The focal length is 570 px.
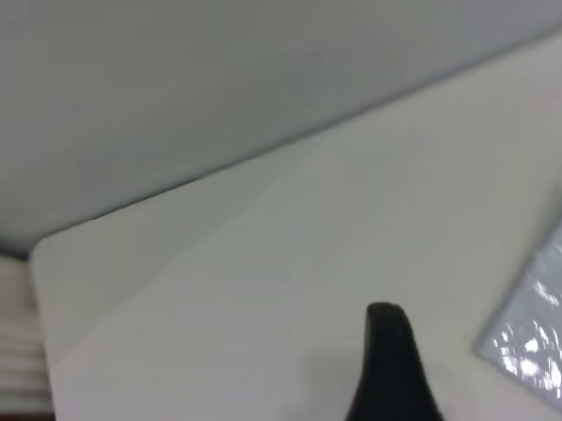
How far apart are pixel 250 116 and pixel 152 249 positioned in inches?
8.38

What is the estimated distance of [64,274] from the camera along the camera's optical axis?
29.27 inches

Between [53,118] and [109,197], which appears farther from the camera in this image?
[109,197]

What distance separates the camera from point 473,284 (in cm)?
63.6

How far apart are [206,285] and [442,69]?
393mm

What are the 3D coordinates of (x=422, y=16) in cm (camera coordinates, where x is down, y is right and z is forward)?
(-20.3, 14.7, 60.2)

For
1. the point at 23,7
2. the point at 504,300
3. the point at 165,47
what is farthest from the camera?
the point at 504,300

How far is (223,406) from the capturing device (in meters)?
0.651

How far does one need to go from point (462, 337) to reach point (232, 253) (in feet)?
0.928

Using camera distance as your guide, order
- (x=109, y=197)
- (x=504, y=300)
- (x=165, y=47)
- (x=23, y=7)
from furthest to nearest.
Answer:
(x=109, y=197) → (x=504, y=300) → (x=165, y=47) → (x=23, y=7)

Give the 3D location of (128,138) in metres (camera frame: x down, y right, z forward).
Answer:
(-0.077, -0.163, 0.624)

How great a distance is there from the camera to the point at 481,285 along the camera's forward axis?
0.633 meters

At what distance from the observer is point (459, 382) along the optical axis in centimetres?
61.0

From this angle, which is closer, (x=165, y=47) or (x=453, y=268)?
(x=165, y=47)

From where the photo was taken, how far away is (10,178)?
620 mm

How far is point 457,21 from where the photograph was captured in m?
0.633

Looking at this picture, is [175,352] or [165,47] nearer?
[165,47]

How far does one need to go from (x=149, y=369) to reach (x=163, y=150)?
257 mm

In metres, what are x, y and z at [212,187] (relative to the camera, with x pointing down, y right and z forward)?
(-0.030, -0.088, 0.740)

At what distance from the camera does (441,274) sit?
647mm

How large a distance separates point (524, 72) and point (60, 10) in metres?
0.531

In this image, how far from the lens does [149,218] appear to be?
744 millimetres

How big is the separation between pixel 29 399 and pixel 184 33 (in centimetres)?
49.1
